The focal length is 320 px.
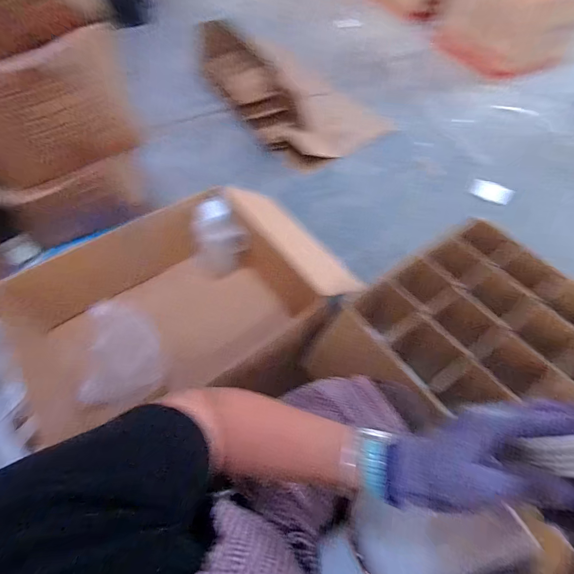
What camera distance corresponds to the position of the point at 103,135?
1.021 metres

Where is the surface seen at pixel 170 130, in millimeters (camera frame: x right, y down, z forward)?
(-478, -644, 1297)

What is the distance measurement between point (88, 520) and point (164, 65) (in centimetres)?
226.6

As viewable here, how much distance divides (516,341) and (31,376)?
42.56 inches

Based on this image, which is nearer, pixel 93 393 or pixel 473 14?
pixel 93 393

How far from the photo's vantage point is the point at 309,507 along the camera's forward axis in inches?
16.18

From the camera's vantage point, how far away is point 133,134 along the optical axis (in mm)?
1114

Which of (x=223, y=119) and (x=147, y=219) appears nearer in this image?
(x=147, y=219)

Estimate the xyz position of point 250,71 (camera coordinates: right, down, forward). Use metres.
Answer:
(-0.172, -1.022, 1.500)

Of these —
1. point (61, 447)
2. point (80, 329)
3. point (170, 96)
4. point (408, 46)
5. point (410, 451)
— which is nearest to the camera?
point (61, 447)

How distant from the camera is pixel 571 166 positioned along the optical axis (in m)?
1.521

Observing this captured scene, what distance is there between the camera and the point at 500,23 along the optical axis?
1912 mm

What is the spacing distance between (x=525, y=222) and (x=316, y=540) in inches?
78.05

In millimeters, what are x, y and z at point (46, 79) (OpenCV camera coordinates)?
(-608, -523, 796)

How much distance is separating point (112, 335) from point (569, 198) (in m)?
2.117

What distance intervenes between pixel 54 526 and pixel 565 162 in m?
2.154

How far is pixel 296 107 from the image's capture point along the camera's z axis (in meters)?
1.512

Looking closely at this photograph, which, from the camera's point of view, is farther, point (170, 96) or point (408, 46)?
point (408, 46)

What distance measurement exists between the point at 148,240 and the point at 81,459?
888 millimetres

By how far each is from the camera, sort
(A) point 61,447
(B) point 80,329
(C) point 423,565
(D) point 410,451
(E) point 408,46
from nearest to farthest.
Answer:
1. (A) point 61,447
2. (D) point 410,451
3. (C) point 423,565
4. (B) point 80,329
5. (E) point 408,46

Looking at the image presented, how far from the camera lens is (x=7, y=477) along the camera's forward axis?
19.0 cm

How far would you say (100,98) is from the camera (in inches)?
37.54

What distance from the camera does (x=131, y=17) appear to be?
5.692ft
